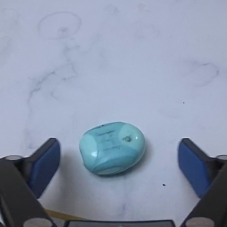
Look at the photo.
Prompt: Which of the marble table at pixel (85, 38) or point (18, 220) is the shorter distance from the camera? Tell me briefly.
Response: It looks like point (18, 220) is nearer.

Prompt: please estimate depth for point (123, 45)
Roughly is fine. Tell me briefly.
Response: Point (123, 45) sits about 23 cm away.

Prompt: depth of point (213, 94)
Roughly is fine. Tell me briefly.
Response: 20 cm or so.

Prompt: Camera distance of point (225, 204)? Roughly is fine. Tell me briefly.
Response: Around 7 cm.

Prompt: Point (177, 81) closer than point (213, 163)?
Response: no

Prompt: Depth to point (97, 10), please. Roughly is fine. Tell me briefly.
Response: Looks like 26 cm.

